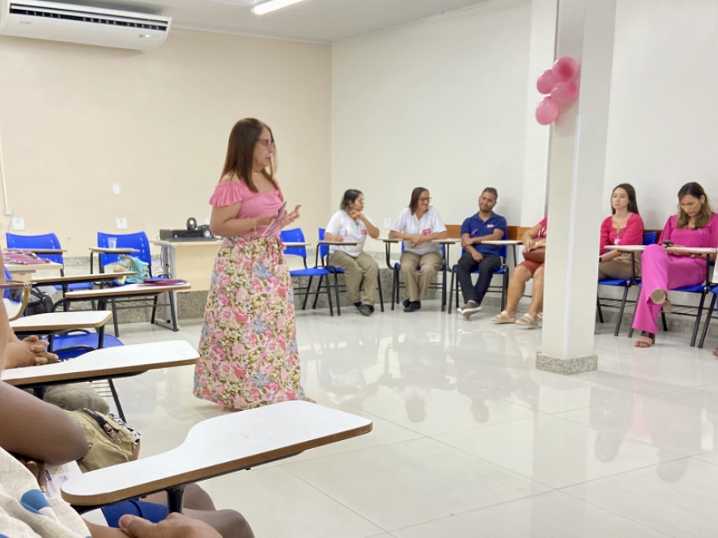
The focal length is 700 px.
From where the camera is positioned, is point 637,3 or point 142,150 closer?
point 637,3

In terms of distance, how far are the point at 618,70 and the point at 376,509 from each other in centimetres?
511

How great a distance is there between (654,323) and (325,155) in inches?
207

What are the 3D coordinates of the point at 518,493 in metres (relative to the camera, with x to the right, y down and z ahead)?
(0.56, 0.80, 2.48)

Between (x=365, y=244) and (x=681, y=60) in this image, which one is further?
(x=365, y=244)

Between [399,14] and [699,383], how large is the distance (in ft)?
17.3

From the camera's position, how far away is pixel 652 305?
535 centimetres

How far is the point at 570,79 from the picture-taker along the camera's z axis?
4155mm

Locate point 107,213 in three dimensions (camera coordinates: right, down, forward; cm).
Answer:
(-286, -63, 793)

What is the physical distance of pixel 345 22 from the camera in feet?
26.7

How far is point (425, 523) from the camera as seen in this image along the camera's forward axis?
2232 mm

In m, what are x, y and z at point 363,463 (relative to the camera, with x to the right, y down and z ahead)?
(0.02, 0.77, 2.76)

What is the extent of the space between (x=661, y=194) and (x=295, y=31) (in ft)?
15.9

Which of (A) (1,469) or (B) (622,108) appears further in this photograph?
(B) (622,108)

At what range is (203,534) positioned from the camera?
102 cm

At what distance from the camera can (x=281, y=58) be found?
29.2 feet

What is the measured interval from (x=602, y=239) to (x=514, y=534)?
14.0 ft

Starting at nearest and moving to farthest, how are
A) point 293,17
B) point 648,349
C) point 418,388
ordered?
point 418,388 → point 648,349 → point 293,17

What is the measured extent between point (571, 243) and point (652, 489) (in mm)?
1934

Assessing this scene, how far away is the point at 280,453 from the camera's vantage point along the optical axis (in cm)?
133

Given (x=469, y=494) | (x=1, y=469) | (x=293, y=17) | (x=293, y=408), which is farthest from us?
(x=293, y=17)

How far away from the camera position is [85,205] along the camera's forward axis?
25.6 ft

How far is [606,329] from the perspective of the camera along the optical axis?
6.02 metres
